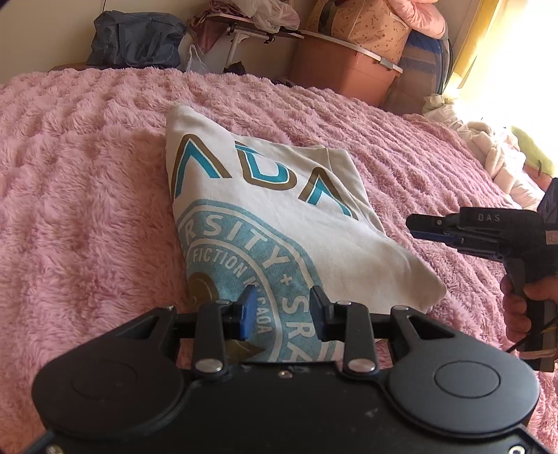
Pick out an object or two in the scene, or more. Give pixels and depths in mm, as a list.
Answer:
- fluffy pink blanket (87, 182): 217 mm

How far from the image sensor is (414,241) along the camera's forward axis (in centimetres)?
29.5

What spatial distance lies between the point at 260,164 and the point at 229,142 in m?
0.04

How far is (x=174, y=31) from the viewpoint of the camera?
36.34 inches

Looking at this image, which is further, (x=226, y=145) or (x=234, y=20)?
(x=234, y=20)

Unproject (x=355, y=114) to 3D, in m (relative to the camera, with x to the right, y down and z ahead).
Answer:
(0.214, -0.352, 0.733)

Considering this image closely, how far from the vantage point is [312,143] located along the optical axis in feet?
1.34

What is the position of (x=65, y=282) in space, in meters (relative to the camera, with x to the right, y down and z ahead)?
(-0.175, 0.043, 0.147)

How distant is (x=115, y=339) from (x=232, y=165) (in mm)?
177

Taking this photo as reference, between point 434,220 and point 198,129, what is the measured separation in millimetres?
245

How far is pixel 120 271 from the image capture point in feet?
0.57

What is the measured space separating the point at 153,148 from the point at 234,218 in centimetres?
19.7

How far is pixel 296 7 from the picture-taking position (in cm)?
120.6

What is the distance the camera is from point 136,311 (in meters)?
0.16

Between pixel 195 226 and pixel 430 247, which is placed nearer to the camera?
pixel 195 226

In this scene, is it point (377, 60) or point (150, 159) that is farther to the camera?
point (377, 60)

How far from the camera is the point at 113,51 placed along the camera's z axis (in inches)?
31.95

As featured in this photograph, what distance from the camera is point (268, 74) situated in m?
1.46
